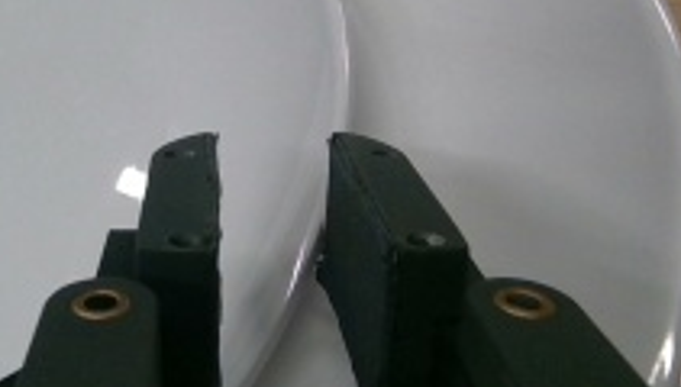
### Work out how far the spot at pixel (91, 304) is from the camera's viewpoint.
2.7 in

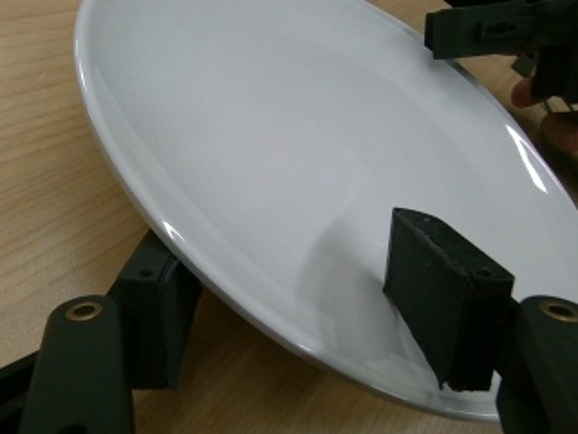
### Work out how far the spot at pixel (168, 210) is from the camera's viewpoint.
3.2 in

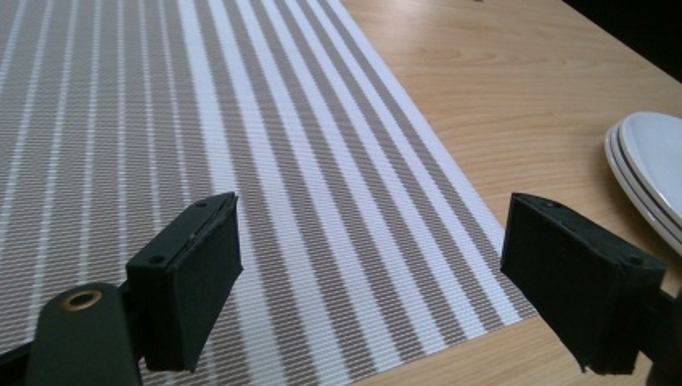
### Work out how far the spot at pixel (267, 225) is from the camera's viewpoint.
6.2 in

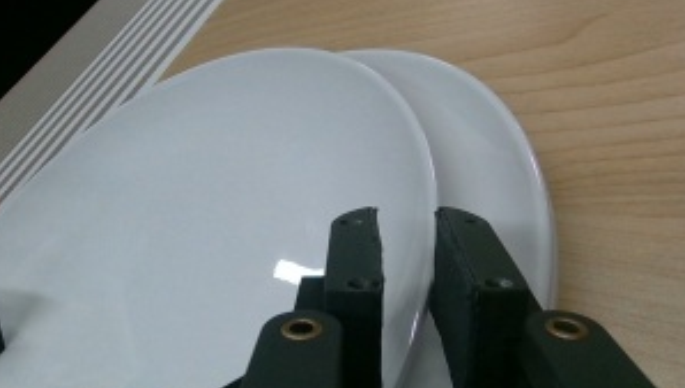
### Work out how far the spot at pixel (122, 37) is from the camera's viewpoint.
18.7 in

